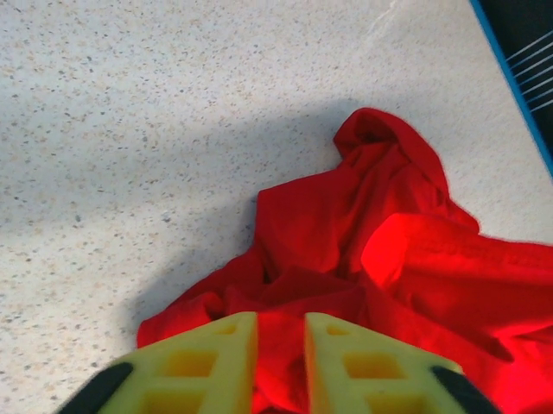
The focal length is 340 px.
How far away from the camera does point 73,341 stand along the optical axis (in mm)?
229

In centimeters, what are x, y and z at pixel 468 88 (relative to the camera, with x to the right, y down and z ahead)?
(31.3, -19.3, 54.3)

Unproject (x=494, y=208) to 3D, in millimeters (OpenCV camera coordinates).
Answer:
(318, 3, 485)

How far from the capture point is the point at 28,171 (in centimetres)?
24.5

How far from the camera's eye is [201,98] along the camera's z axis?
32.3 cm

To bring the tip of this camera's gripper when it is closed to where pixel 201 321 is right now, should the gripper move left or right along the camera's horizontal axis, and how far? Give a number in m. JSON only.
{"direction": "left", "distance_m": 0.048}

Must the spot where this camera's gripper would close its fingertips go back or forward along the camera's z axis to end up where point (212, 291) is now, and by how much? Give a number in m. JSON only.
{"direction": "forward", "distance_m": 0.168}

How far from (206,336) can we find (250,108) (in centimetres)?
30.0

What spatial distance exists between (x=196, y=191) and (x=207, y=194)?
0.40 inches

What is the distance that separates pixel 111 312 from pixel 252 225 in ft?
0.439

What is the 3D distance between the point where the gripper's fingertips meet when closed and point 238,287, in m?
0.170

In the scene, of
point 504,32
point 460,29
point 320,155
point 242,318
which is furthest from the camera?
point 504,32

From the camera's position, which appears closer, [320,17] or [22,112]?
[22,112]

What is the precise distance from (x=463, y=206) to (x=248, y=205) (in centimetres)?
31.3

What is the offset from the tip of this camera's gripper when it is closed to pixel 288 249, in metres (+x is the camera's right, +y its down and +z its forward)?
(0.009, 0.002, 0.192)

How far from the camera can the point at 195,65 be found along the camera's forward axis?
33.0 centimetres

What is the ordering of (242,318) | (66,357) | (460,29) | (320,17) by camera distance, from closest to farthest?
(242,318)
(66,357)
(320,17)
(460,29)

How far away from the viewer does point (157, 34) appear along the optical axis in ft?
1.053

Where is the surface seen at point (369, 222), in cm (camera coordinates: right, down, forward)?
(8.4, 1.5, 30.2)

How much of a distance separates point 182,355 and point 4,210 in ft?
0.773

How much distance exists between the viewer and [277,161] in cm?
34.2

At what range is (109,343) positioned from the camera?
0.237 m

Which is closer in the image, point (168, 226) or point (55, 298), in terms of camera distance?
point (55, 298)

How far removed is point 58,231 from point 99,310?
65 millimetres

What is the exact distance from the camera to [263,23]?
0.384m

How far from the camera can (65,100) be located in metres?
0.269

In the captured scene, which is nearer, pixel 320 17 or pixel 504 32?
pixel 320 17
